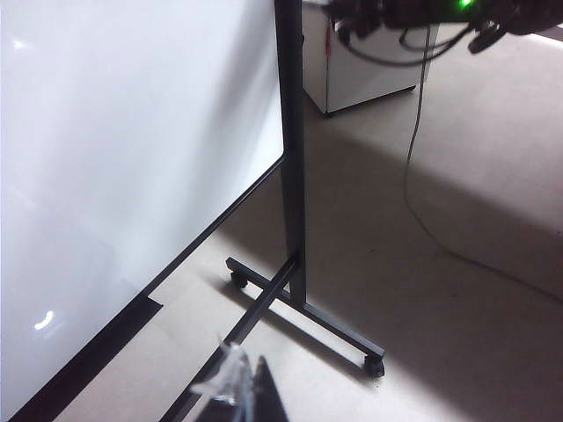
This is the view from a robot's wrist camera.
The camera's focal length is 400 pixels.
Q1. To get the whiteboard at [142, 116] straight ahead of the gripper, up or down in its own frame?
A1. down

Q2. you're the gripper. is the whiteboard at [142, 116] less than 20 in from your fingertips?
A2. yes

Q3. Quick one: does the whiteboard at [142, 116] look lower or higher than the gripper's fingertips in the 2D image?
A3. higher

